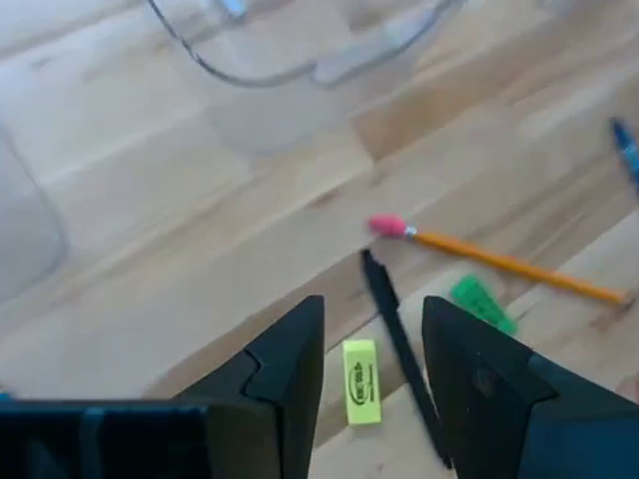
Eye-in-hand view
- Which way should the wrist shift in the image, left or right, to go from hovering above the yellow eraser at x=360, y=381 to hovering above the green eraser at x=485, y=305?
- right
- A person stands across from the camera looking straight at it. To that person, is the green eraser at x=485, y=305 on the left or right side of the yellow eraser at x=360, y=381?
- left
